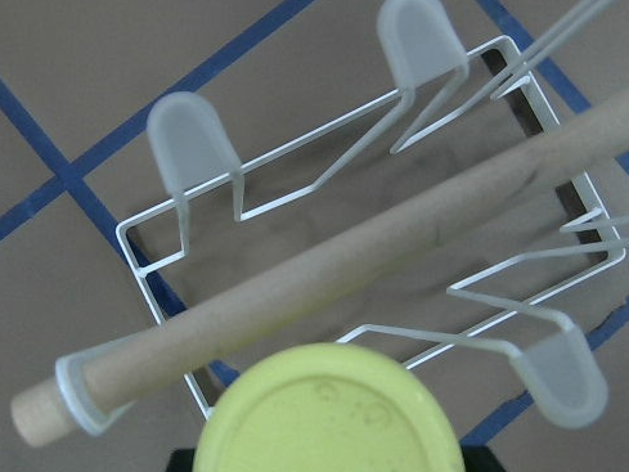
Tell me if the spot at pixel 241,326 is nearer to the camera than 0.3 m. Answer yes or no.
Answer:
Yes.
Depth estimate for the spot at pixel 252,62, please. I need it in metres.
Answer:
Approx. 0.316 m.
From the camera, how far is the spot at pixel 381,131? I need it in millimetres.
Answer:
Approx. 316 mm.
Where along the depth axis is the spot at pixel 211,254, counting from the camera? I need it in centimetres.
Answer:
Approx. 30.4 cm.
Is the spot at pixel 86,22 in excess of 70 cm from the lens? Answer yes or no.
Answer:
No.
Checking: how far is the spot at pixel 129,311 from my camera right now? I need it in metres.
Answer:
Approx. 0.298 m.
